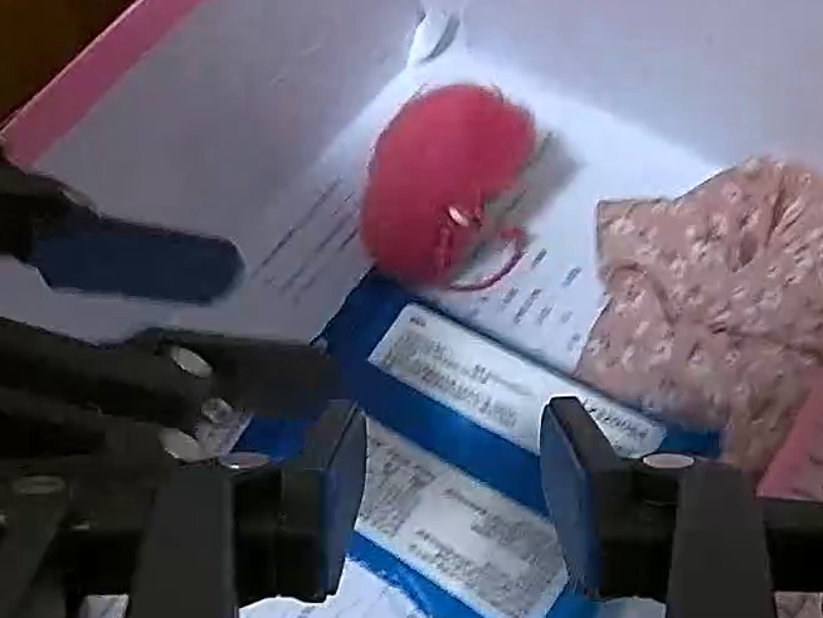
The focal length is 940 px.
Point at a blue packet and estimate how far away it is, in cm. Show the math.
Position in the image: (457, 530)
Edges: (418, 607), (534, 361)
Apparent size = √((534 - 418)² + (607 - 361)²) = 272 px
Actual size ≈ 7.6 cm
Distance = focal length · actual size / apparent size = 940 · 7.6 / 272 = 26.3 cm
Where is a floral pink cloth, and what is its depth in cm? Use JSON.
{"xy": [736, 286], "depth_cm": 25.0}
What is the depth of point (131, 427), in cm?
14.0
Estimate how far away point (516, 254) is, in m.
0.310
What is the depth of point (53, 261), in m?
0.196
